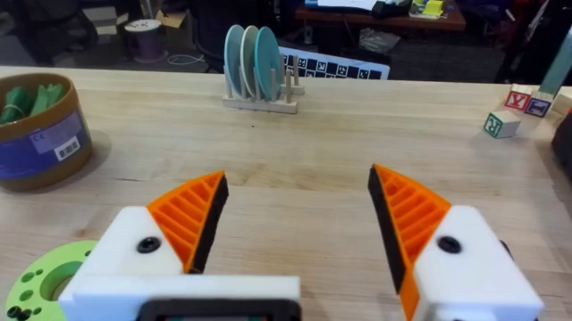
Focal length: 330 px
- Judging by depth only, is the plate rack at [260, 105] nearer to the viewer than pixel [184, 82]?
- Yes.
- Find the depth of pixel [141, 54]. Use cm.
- Estimated at 294.0 cm.
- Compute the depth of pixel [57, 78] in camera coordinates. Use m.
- Looks like 0.434 m.
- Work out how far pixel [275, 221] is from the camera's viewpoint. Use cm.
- About 36.9 cm from the camera.
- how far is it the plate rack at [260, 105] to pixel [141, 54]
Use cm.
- About 284.0 cm apart.
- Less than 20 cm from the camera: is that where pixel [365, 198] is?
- No.
